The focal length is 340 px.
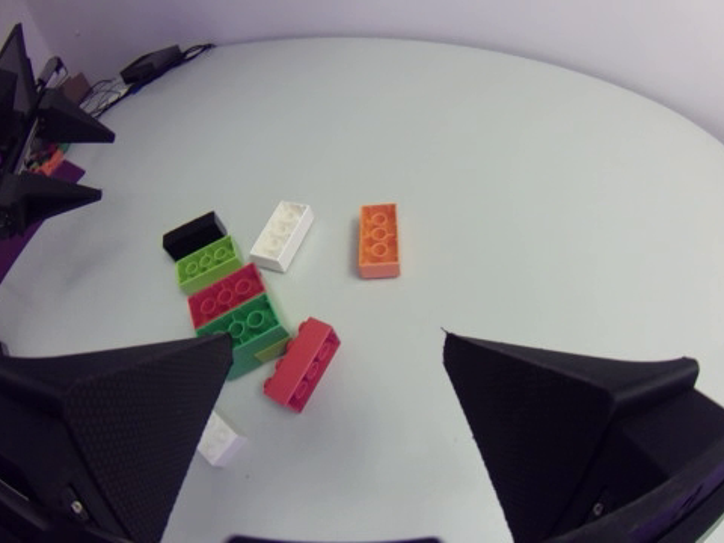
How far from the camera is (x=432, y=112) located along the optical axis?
399 mm

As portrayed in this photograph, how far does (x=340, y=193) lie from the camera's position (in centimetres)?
34.2

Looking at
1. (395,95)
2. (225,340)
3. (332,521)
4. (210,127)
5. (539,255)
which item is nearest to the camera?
(225,340)

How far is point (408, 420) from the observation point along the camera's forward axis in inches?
8.53

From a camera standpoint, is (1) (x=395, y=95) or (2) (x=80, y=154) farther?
(2) (x=80, y=154)

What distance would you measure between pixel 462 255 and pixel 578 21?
0.491 metres

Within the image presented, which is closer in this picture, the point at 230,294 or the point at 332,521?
the point at 332,521

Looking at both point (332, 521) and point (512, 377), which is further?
point (332, 521)

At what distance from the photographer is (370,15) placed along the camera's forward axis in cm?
56.0

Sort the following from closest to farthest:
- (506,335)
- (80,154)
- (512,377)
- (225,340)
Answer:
(512,377) < (225,340) < (506,335) < (80,154)

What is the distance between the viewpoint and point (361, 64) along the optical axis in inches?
20.28

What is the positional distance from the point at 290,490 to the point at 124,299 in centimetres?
27.0

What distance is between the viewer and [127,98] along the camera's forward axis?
725 mm

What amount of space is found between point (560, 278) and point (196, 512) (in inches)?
13.45

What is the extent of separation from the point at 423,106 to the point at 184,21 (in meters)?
0.893

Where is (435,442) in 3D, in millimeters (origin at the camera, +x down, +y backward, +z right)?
(114, -205, 49)

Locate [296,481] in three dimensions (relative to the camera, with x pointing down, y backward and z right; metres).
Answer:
(0.145, -0.202, -0.043)

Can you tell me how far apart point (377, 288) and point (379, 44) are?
534 millimetres

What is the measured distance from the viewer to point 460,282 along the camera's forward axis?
0.267m

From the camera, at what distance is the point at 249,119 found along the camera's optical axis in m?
0.466

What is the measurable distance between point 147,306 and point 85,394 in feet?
1.036

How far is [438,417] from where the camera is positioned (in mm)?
214

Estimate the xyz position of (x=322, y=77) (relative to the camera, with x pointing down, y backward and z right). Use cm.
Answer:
(-32.2, -50.6, -6.4)
